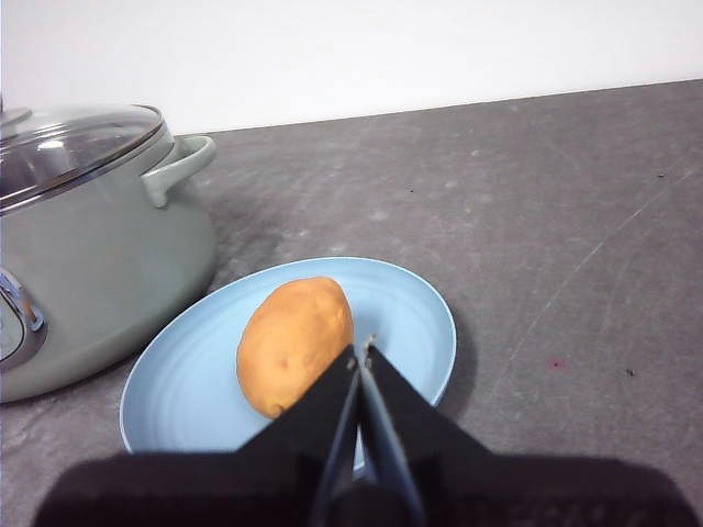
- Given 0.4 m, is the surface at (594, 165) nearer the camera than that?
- no
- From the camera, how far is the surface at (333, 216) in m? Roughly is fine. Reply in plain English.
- The surface at (333, 216) lies at roughly 0.50 m from the camera.
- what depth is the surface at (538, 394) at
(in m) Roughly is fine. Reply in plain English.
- Looking through the camera, the surface at (538, 394) is about 0.27 m away.
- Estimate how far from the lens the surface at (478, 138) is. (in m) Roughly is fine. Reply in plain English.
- The range from the camera to the surface at (478, 138) is 0.61 m.
